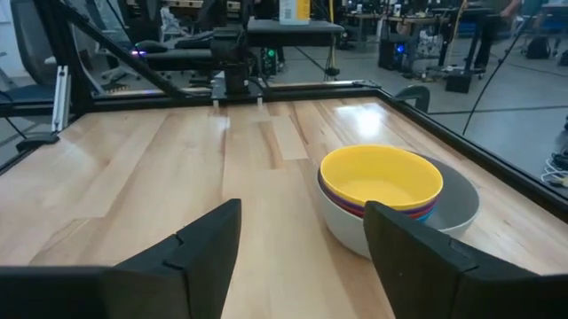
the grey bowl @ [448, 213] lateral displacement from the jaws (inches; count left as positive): -6.4
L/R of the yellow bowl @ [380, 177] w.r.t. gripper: right
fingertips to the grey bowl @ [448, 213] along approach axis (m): 0.163
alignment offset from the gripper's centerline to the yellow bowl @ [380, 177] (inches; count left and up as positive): (-4.0, -3.0)
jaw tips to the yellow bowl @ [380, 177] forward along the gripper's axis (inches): 8.1
